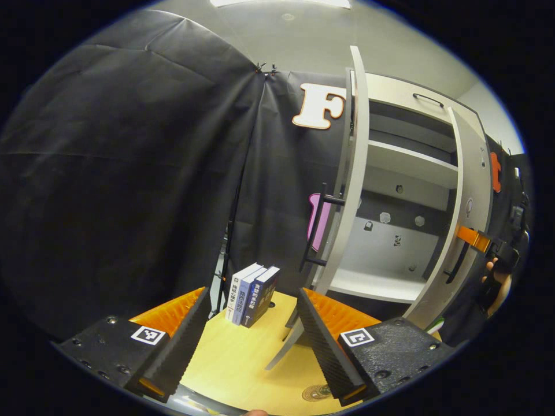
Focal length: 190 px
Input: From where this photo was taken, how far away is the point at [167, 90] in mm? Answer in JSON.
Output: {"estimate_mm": 339}
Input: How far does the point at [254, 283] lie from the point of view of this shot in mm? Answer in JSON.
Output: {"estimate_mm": 558}
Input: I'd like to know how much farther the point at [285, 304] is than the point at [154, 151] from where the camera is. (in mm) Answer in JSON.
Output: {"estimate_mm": 450}
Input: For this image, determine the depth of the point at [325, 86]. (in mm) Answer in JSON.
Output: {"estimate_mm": 680}
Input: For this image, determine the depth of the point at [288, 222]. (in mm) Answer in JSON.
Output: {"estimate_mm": 827}
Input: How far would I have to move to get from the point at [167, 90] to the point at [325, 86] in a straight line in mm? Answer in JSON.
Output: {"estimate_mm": 692}
